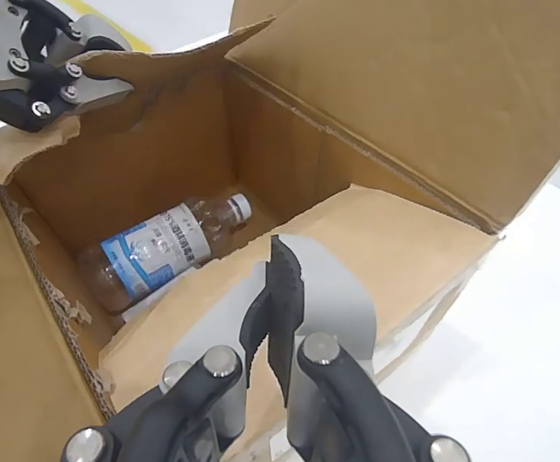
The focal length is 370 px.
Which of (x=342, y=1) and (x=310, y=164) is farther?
(x=310, y=164)

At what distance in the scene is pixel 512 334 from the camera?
1.124ft

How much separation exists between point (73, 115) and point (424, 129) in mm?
218

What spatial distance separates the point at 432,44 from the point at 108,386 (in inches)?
10.61

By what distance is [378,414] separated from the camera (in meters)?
0.067

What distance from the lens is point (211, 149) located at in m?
0.386

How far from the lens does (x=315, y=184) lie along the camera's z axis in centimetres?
33.4

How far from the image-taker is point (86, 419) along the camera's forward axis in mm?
154

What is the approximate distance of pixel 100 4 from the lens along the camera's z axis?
2518 mm

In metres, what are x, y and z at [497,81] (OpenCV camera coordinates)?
(0.119, -0.082, 0.206)

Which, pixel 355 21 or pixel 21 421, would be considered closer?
pixel 21 421

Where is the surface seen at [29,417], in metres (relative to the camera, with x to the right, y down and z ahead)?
(-0.108, 0.080, 0.145)

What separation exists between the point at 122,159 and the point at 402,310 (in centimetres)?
26.8

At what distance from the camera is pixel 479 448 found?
0.919ft

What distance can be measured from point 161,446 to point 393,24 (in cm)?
26.4

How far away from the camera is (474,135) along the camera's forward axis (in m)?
0.220

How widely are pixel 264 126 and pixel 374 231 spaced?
16.5 cm

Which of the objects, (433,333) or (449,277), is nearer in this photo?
(449,277)

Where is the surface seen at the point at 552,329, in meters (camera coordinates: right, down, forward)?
(0.265, 0.096, 0.343)

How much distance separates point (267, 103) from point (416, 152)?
144 millimetres

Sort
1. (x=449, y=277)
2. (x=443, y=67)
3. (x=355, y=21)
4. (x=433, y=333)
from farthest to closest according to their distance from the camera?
(x=433, y=333) → (x=355, y=21) → (x=443, y=67) → (x=449, y=277)

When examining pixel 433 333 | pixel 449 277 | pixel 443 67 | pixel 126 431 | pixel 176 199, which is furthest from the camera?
pixel 176 199

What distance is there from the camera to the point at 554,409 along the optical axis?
29.6 centimetres
